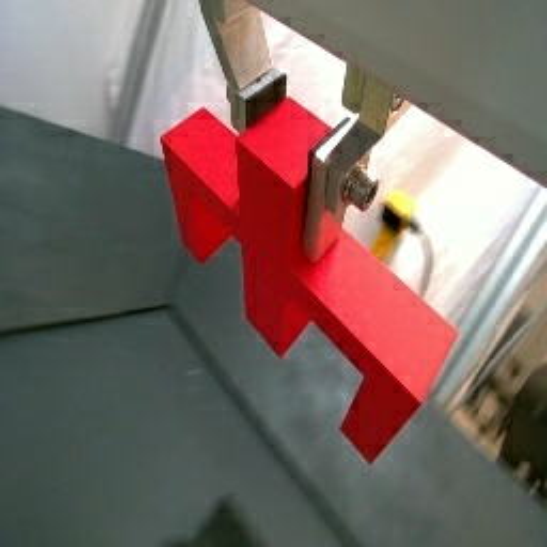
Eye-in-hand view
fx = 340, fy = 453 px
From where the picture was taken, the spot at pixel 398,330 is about 12.7 centimeters away.
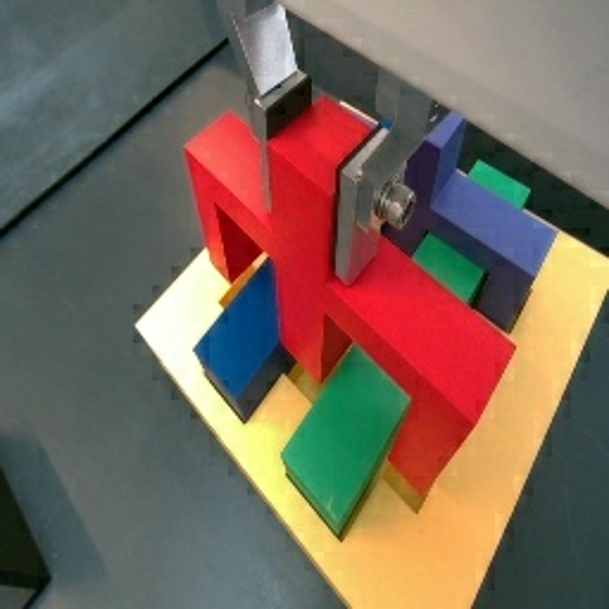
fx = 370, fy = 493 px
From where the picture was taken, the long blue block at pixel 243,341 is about 21.2 centimeters away.
